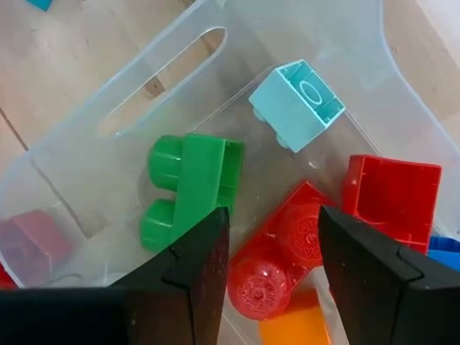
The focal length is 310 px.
**The gripper should point straight at the green block @ (189, 187). How far must it move in each in-plane direction, in inches? Answer in JSON. Positive means left and down.**
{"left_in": 1.5, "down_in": 0.0}

**vertical offset, wrist-cam image, gripper line to the red brick
I need it in inches. Answer in JSON. Count down as positive.**
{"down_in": 1.0}

**How far apart sideways are the gripper tips and the light blue block @ (297, 103), and in what direction, in inches? Answer in JSON. Use signs: + is left.**
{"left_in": -0.4}

**How far do you have to raise or lower the gripper, in its own frame, to point straight at the light blue block @ (297, 103), in inches? Answer in JSON. Use signs: + is down.**
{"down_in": -1.4}

**Find the distance between the light blue block @ (297, 103) and the camera. I need it in inches. Answer in JSON.**
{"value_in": 5.1}

**How far off is the green block @ (189, 187) from whoever took this picture, in inches? Answer in JSON.**
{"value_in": 5.4}

